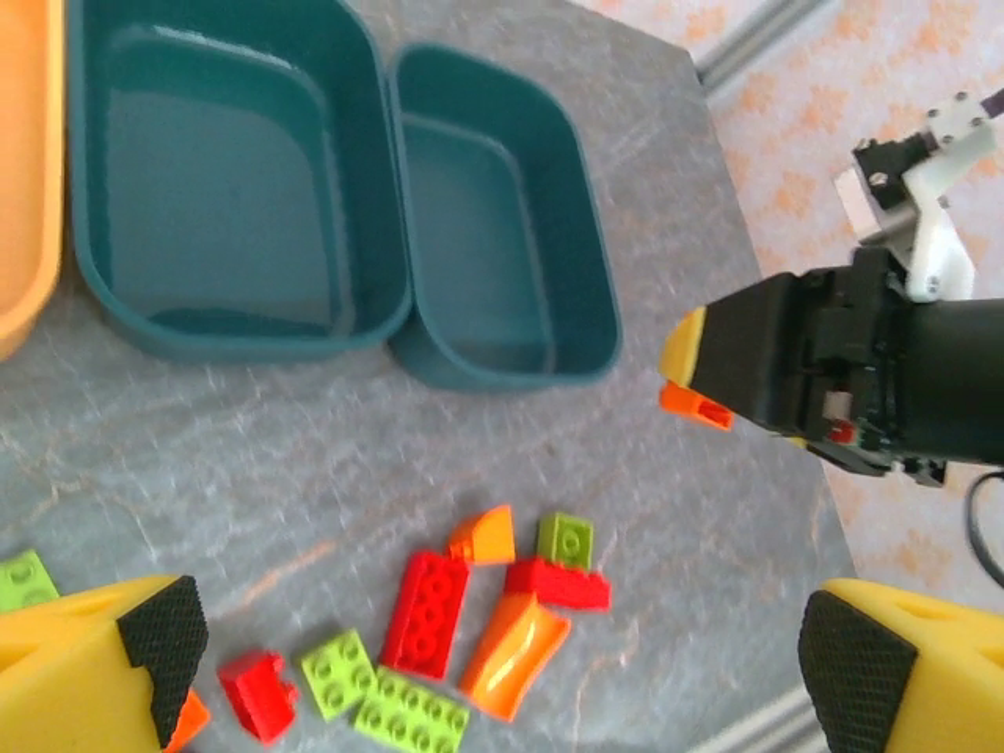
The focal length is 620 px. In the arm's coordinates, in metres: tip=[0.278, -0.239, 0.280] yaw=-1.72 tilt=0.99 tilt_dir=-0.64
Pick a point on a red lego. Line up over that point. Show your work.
Red lego: at (430, 600)
Going straight down, the gripper lands at: (192, 618)
Gap right in the image ≈ 0.121 m
Gap up in the image ≈ 0.010 m
Image right, in the arm's axes = (cos(yaw), sin(yaw)) = (cos(-1.72), sin(-1.72)) = (-0.149, -0.989)
Image up, in the arm's axes = (-sin(yaw), cos(yaw)) = (0.989, -0.149)
Move = gap right × image right + gap up × image up = 0.121 × (-0.149, -0.989) + 0.010 × (0.989, -0.149) = (-0.008, -0.121) m
Goal = tip + move = (0.278, -0.239) + (-0.008, -0.121) = (0.270, -0.360) m
Distance to move = √((-0.008)² + (-0.121)²) = 0.121 m
Lined up before moving (within 0.02 m)? 0.121 ≥ 0.02, so no
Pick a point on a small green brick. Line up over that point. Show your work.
Small green brick: at (339, 673)
Going straight down, the gripper lands at: (192, 618)
Gap right in the image ≈ 0.071 m
Gap up in the image ≈ -0.026 m
Image right, in the arm's axes = (cos(yaw), sin(yaw)) = (cos(-1.72), sin(-1.72)) = (-0.149, -0.989)
Image up, in the arm's axes = (-sin(yaw), cos(yaw)) = (0.989, -0.149)
Move = gap right × image right + gap up × image up = 0.071 × (-0.149, -0.989) + (-0.026) × (0.989, -0.149) = (-0.036, -0.066) m
Goal = tip + move = (0.278, -0.239) + (-0.036, -0.066) = (0.242, -0.305) m
Distance to move = √((-0.036)² + (-0.066)²) = 0.075 m
Lined up before moving (within 0.02 m)? 0.075 ≥ 0.02, so no
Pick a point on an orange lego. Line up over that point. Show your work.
Orange lego: at (524, 634)
Going straight down, the gripper lands at: (192, 618)
Gap right in the image ≈ 0.179 m
Gap up in the image ≈ -0.009 m
Image right, in the arm's axes = (cos(yaw), sin(yaw)) = (cos(-1.72), sin(-1.72)) = (-0.149, -0.989)
Image up, in the arm's axes = (-sin(yaw), cos(yaw)) = (0.989, -0.149)
Move = gap right × image right + gap up × image up = 0.179 × (-0.149, -0.989) + (-0.009) × (0.989, -0.149) = (-0.036, -0.176) m
Goal = tip + move = (0.278, -0.239) + (-0.036, -0.176) = (0.242, -0.415) m
Distance to move = √((-0.036)² + (-0.176)²) = 0.180 m
Lined up before moving (within 0.02 m)? 0.180 ≥ 0.02, so no
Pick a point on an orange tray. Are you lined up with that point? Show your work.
Orange tray: at (29, 105)
Going straight down, the gripper lands at: (192, 618)
Gap right in the image ≈ -0.121 m
Gap up in the image ≈ 0.255 m
Image right, in the arm's axes = (cos(yaw), sin(yaw)) = (cos(-1.72), sin(-1.72)) = (-0.149, -0.989)
Image up, in the arm's axes = (-sin(yaw), cos(yaw)) = (0.989, -0.149)
Move = gap right × image right + gap up × image up = -0.121 × (-0.149, -0.989) + 0.255 × (0.989, -0.149) = (0.270, 0.082) m
Goal = tip + move = (0.278, -0.239) + (0.270, 0.082) = (0.548, -0.157) m
Distance to move = √(0.270² + 0.082²) = 0.282 m
Lined up (within 0.02 m)? 0.282 ≥ 0.02, so no
